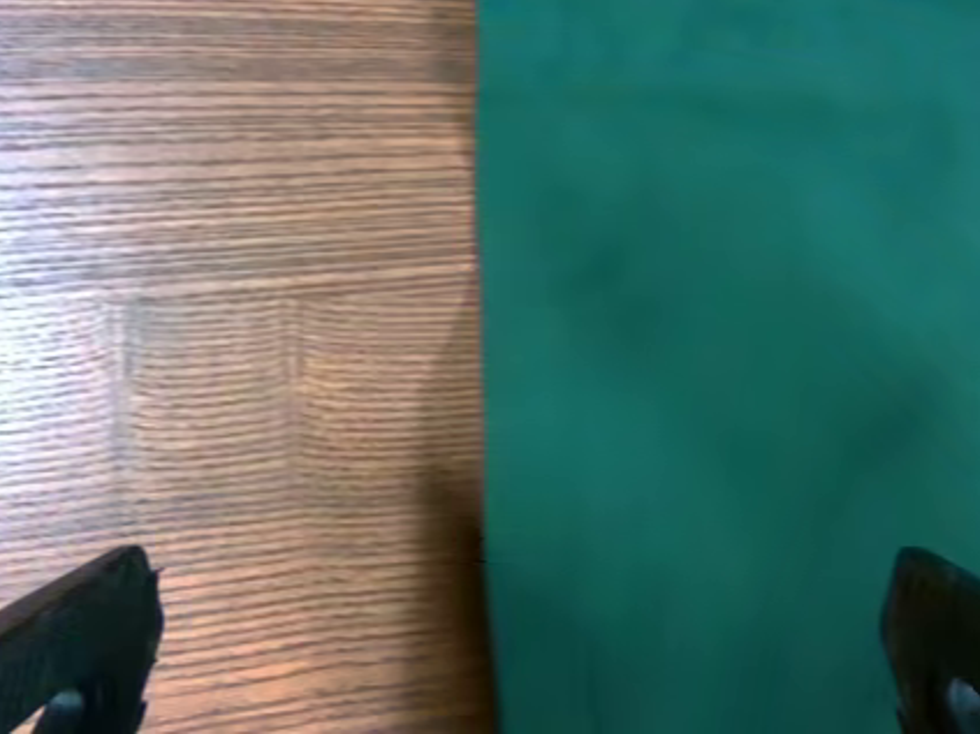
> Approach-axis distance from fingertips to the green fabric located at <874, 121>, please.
That'd be 0.140m.
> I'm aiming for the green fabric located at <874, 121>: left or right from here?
Right, I think.
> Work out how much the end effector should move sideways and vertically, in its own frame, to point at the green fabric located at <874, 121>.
It's 0.097m right and 0.030m up in the gripper's frame.
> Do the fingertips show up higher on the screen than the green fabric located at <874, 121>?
No.
